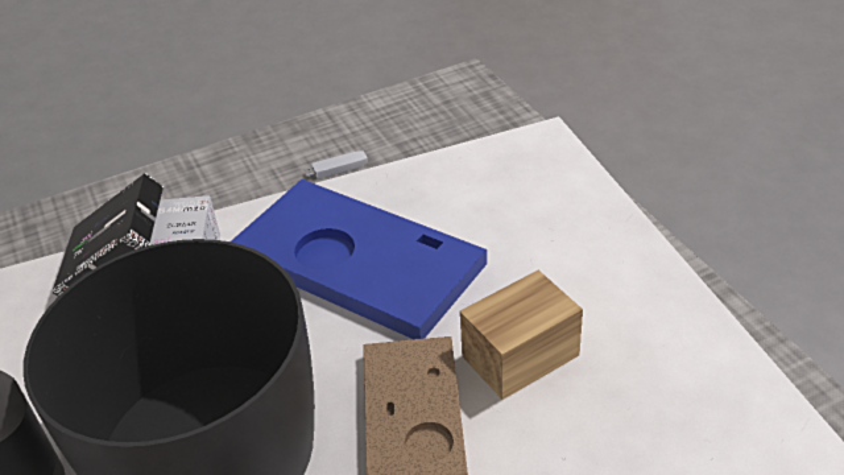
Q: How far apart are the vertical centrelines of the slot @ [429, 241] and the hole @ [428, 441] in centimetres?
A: 16.0cm
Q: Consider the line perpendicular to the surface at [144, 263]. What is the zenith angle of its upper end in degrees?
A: 90 degrees
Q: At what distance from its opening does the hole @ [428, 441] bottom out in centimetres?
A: 0.5cm
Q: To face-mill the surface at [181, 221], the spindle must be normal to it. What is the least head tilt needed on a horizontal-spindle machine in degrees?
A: 90 degrees
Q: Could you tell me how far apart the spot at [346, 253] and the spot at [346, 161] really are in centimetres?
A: 10.3cm
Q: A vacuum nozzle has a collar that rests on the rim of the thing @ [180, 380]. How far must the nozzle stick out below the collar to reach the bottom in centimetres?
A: 9.5cm
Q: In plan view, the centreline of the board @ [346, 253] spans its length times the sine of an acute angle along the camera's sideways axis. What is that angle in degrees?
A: 54 degrees
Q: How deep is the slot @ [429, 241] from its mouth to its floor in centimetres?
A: 0.8cm
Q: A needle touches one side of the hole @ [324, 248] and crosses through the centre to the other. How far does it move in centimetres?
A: 4.1cm
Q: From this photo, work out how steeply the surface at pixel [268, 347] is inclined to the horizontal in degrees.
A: 82 degrees
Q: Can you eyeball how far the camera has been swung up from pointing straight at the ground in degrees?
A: 48 degrees
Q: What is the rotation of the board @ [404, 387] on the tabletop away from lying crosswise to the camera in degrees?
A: 86 degrees
